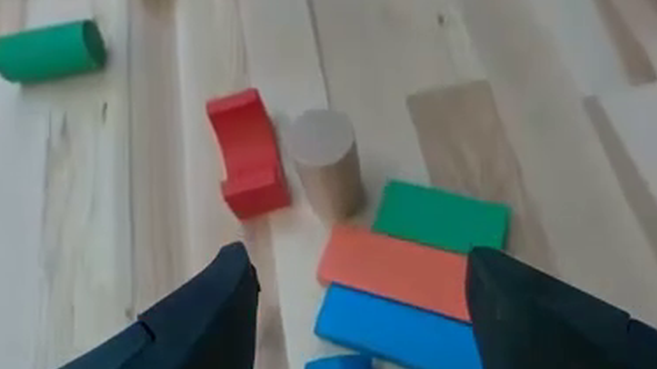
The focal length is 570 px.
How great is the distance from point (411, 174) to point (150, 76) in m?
0.179

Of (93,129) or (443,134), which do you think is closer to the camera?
(443,134)

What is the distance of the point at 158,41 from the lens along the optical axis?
0.373 meters

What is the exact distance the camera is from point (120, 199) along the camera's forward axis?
32.1cm

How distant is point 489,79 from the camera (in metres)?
0.325

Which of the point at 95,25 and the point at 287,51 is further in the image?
the point at 95,25

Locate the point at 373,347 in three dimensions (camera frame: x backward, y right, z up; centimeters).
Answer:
(-25.2, 1.9, -7.2)

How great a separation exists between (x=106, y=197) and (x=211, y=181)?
0.206 ft

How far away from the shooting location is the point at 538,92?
1.042 ft

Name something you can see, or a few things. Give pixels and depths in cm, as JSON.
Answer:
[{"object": "red arch", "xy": [246, 153], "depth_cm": 30.9}, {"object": "wooden cylinder", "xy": [325, 162], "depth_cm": 24.5}]

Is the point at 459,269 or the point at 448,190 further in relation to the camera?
the point at 448,190

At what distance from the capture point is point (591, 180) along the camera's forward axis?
290 mm

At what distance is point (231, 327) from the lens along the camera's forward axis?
0.081m

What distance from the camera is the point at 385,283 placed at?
26.4 centimetres

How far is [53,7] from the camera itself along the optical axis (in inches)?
15.76

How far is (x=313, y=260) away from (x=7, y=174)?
0.199 metres

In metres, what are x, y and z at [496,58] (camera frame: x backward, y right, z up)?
(-0.331, 0.097, 0.073)
